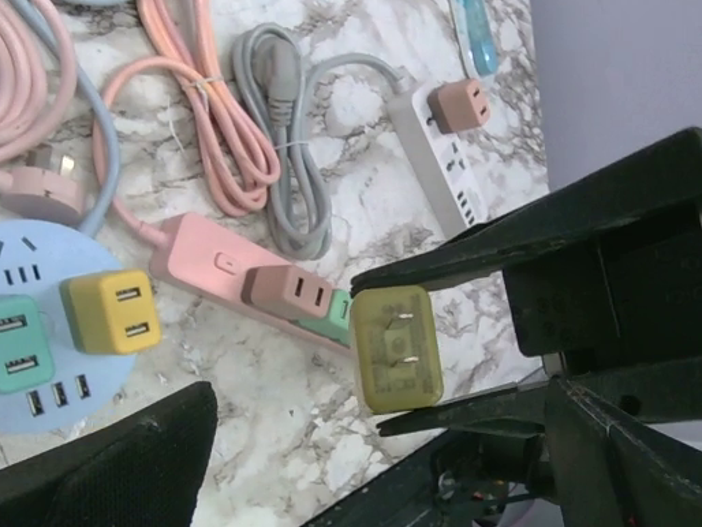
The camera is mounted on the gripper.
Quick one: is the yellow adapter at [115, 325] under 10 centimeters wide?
Yes
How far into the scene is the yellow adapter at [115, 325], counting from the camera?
28.2 centimeters
